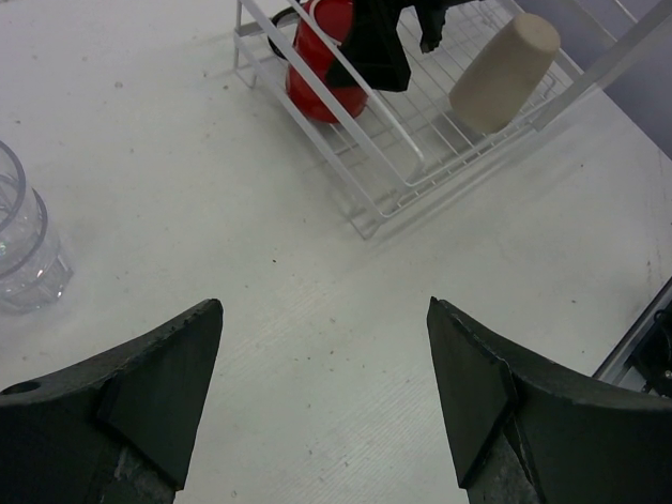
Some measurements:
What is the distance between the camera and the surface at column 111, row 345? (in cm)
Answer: Approximately 33.4 centimetres.
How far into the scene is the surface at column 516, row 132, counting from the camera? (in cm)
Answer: Depth: 55.2 centimetres.
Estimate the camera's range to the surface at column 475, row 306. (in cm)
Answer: The depth is 43.6 centimetres.
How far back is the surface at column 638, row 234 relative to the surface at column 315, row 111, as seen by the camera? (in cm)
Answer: 11.2 centimetres.
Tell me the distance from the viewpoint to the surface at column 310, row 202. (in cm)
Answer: That's 43.4 centimetres.
